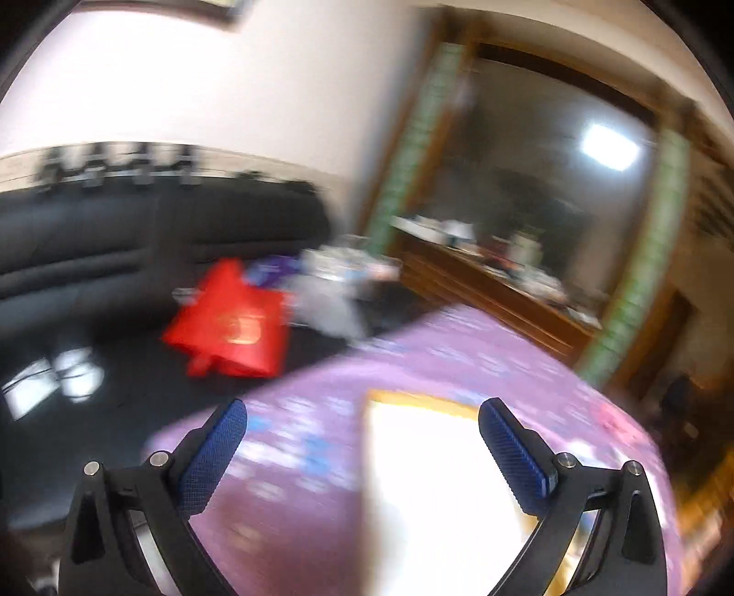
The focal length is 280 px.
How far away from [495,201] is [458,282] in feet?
1.83

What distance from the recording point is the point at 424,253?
1.48 m

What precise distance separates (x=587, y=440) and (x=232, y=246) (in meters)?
1.29

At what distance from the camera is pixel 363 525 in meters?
0.20

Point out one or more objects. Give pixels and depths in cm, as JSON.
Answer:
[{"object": "purple flowered tablecloth", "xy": [293, 440], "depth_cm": 25.6}, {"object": "wooden sideboard", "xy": [496, 293], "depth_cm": 127.2}, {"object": "black sofa", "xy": [137, 238], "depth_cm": 65.6}, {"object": "red bag", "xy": [229, 321], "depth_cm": 70.6}]

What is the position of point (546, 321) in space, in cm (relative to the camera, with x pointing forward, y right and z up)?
(116.0, 89.6, -2.7)

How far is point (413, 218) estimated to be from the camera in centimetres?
148.7

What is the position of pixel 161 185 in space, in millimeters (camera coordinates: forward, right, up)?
(701, -684, 445)

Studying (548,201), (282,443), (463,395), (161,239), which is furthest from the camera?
(548,201)

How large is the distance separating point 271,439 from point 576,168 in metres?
1.77

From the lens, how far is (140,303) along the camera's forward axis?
68.7 cm

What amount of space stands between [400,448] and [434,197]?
1.62 m

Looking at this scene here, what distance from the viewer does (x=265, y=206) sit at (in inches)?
43.16

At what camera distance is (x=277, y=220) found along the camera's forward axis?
1168 mm

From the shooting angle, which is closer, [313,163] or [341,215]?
[313,163]

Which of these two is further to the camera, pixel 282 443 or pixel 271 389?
pixel 271 389

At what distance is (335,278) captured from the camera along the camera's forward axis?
1.15 m

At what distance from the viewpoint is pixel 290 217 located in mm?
1217
